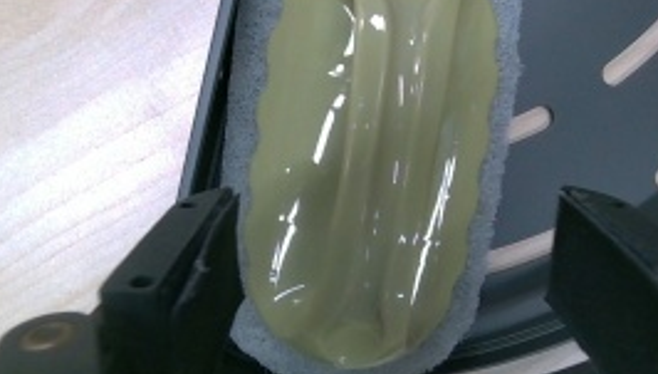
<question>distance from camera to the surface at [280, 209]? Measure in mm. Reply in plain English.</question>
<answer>From the viewpoint of this photo, the surface at [280, 209] is 138 mm away.</answer>
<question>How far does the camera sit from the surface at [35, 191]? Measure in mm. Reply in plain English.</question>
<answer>Relative to the camera, the surface at [35, 191] sits at a depth of 171 mm.</answer>
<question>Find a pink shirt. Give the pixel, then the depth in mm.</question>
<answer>No pink shirt in view, so I can't say.</answer>
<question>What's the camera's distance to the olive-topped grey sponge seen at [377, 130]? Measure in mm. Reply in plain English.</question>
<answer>From the viewpoint of this photo, the olive-topped grey sponge seen at [377, 130] is 130 mm away.</answer>
